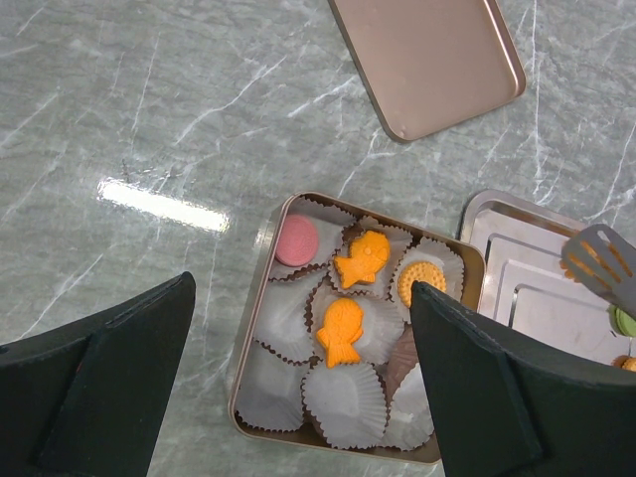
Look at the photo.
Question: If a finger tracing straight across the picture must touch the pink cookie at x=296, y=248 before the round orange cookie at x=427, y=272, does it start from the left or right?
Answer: left

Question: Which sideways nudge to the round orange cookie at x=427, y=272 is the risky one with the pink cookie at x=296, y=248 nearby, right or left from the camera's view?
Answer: left

